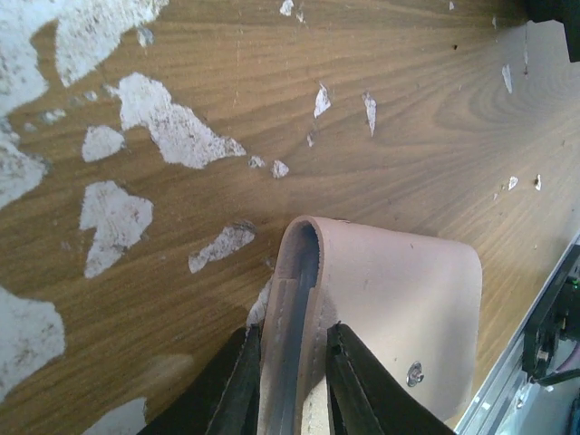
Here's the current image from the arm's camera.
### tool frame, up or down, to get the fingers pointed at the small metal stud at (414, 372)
down

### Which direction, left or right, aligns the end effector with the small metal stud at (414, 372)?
right

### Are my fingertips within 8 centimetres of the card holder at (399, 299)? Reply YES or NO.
YES

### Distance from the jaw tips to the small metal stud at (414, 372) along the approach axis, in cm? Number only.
2.5

